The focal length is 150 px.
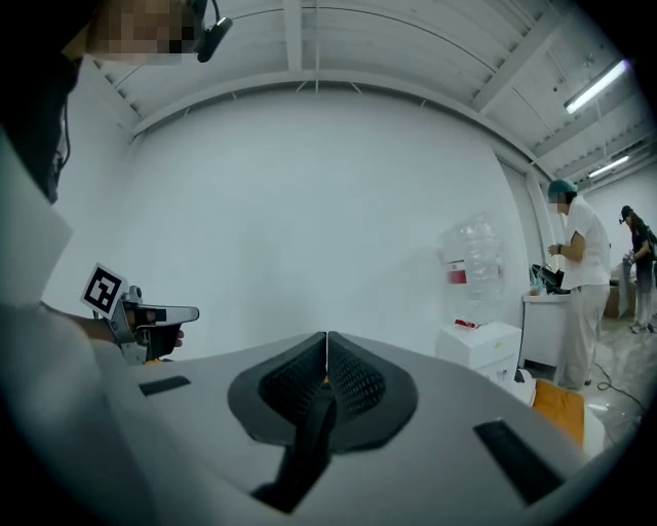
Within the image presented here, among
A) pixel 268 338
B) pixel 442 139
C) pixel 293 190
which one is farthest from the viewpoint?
pixel 442 139

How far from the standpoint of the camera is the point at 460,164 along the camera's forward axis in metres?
0.92

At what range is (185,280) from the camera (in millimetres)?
689

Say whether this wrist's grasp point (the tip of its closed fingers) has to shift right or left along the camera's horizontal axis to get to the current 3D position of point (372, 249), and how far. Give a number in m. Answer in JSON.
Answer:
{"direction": "right", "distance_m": 0.230}

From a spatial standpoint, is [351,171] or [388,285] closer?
[388,285]

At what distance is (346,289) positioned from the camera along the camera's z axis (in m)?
0.74

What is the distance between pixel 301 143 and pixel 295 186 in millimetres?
341

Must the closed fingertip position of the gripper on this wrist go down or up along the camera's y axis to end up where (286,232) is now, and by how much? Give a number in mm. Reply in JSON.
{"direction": "up", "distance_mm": 182}

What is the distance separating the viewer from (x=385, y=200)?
0.82m

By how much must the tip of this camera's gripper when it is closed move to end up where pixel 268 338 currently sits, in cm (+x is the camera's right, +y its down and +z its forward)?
(-28.5, 33.8, 57.2)

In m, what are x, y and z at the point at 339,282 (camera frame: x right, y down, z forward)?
(0.052, 0.115, 0.741)

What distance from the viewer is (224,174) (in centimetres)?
79.7

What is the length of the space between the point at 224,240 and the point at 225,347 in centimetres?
56.5

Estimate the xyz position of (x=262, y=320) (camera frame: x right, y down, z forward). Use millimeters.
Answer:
(-321, 301, 692)

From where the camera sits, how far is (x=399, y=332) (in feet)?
2.35

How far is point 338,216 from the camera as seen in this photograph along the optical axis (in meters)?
0.79

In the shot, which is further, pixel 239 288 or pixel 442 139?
pixel 442 139

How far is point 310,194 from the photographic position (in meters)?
0.80

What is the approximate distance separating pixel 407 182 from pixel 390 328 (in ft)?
2.81

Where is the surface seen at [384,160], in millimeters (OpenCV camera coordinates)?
(357, -621, 864)

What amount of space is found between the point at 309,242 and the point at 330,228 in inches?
5.02

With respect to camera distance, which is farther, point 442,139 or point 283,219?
point 442,139

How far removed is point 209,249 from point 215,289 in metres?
0.22

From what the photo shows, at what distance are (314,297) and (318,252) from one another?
0.22m

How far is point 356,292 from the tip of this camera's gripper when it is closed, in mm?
658

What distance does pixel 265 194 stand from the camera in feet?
2.58

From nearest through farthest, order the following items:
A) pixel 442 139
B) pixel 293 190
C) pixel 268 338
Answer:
pixel 268 338 → pixel 293 190 → pixel 442 139
